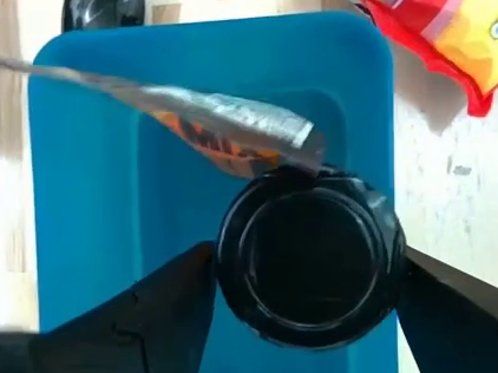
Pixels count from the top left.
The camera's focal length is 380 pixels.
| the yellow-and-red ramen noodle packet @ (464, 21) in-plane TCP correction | 6.6 cm to the right / 6.6 cm up |
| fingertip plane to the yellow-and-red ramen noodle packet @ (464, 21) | 6.9 cm |
